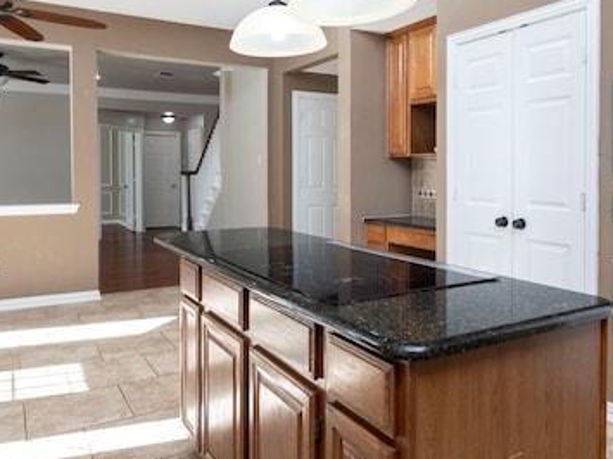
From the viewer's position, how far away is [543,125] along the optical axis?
9.10ft

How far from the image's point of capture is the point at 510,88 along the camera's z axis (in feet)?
9.66

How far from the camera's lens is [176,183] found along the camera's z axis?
1112 cm

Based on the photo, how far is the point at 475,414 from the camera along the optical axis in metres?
1.14

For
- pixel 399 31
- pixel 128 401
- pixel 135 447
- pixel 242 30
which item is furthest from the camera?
pixel 399 31

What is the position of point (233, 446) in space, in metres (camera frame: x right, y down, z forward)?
(-0.24, 0.71, 1.86)

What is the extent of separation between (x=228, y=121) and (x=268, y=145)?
1.38m

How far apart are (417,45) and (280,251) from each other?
263 cm

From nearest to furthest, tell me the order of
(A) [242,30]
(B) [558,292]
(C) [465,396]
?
(C) [465,396] < (B) [558,292] < (A) [242,30]

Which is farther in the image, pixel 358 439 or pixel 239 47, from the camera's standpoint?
pixel 239 47

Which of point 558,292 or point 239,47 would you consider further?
point 239,47

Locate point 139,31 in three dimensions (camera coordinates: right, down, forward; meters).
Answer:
(-1.63, -1.93, 5.10)

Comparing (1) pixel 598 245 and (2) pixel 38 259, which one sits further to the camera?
(2) pixel 38 259

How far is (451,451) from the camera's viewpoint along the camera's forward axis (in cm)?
112

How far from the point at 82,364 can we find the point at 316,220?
120 inches

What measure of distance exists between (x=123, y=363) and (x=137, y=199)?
709cm

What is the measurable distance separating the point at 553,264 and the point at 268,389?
1886mm

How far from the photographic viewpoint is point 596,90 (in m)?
2.48

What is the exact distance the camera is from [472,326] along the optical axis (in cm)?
112

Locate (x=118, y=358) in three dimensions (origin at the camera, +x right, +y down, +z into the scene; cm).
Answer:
(-122, 82, 365)

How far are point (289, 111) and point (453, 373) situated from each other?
4.95m

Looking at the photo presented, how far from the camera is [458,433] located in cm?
112

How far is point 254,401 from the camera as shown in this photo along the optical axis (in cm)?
169
